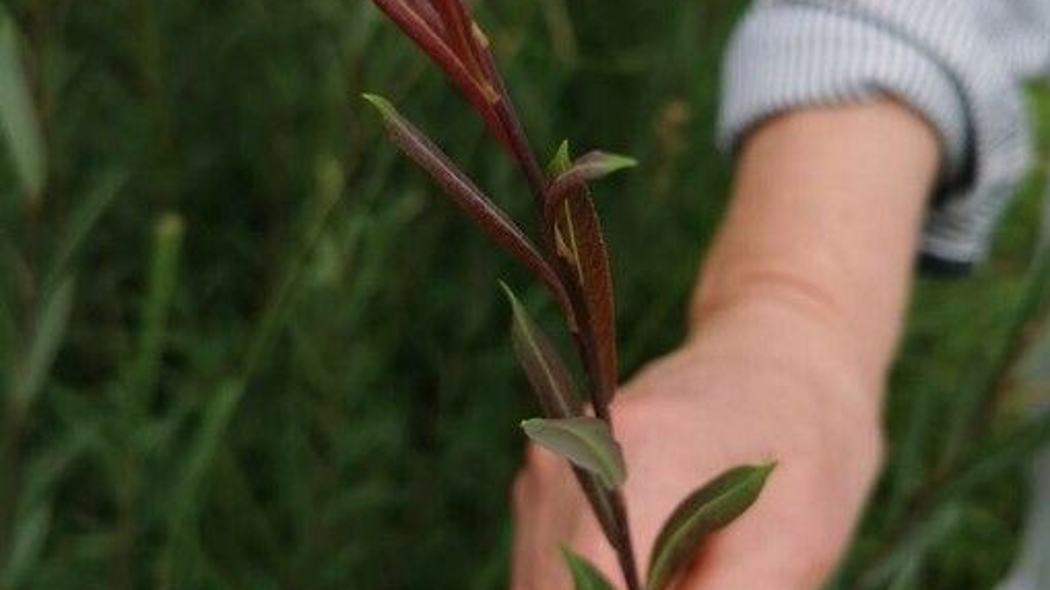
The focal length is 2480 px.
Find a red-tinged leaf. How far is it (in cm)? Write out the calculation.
Pixel: (555, 399)
Opposite edges: (504, 283), (615, 539)
Size in the image = sqrt((615 - 504)^2 + (539 - 283)^2) = 279 px
Real size: about 6.6 cm
Depth = focal length * real size / size in the image = 2480 * 6.6 / 279 = 58.7 cm
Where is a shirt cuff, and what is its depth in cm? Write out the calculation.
Pixel: (875, 71)
Opposite edges: (739, 25), (1011, 186)
Size in the image = sqrt((1011 - 739)^2 + (186 - 25)^2) = 316 px
Real size: about 13.1 cm
Depth = focal length * real size / size in the image = 2480 * 13.1 / 316 = 102.8 cm
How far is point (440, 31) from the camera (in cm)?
54.0
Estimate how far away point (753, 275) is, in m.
0.950
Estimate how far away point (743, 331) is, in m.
0.907
